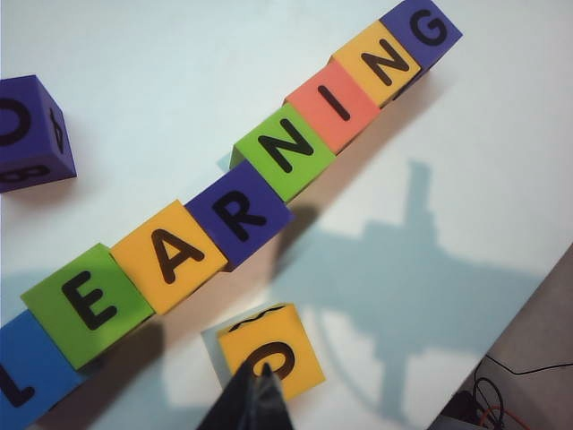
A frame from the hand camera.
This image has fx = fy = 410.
The spot at x=112, y=211 sits 11 inches from the camera.
From the lens, the spot at x=177, y=151 is about 12 inches away.
The z-distance from the camera to the spot at x=218, y=154 is 12 inches.
The estimated distance from the spot at x=204, y=303 to the spot at x=177, y=151 is 4 inches.
